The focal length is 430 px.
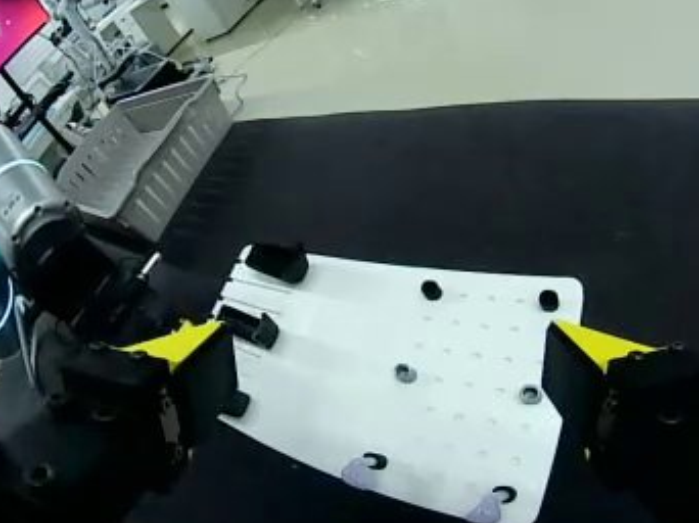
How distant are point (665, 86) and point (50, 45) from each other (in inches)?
248.35

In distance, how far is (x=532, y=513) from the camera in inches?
7.59

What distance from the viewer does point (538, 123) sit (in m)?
0.332

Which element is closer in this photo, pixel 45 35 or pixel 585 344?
pixel 585 344

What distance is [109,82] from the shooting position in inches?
92.77

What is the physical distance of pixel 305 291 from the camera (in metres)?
0.350

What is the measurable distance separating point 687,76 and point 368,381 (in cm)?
150.6

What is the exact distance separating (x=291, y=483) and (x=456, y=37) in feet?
6.565

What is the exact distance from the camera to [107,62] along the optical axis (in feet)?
8.024

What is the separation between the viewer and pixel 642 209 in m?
0.248

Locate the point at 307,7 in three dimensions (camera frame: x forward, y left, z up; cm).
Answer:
(291.2, 37.3, 193.2)

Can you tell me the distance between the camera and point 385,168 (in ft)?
1.280

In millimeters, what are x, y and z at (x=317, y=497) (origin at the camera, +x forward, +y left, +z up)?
(258, 25, -159)

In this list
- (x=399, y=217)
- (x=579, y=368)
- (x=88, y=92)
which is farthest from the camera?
(x=88, y=92)

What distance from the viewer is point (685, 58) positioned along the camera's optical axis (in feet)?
3.489

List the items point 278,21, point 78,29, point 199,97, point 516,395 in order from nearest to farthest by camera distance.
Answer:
point 516,395, point 199,97, point 78,29, point 278,21

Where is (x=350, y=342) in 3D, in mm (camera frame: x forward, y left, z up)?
(306, 0, -58)

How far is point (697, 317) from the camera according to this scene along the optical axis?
0.196 meters

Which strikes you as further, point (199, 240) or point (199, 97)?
point (199, 97)

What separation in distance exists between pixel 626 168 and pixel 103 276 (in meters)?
0.416

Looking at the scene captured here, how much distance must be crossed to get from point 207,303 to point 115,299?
0.336ft

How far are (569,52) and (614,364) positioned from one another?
173.9 centimetres
